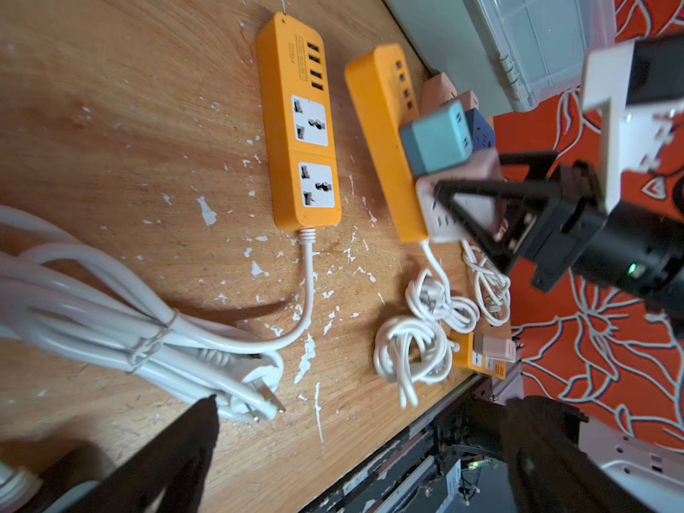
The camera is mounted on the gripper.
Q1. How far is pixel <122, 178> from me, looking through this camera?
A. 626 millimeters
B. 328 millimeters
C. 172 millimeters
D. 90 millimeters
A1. C

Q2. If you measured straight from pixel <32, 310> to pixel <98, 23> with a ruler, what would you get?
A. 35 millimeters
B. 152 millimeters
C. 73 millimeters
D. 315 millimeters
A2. B

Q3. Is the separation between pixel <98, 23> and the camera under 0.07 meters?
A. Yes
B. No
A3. B

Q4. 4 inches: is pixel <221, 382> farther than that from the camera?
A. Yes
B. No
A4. A

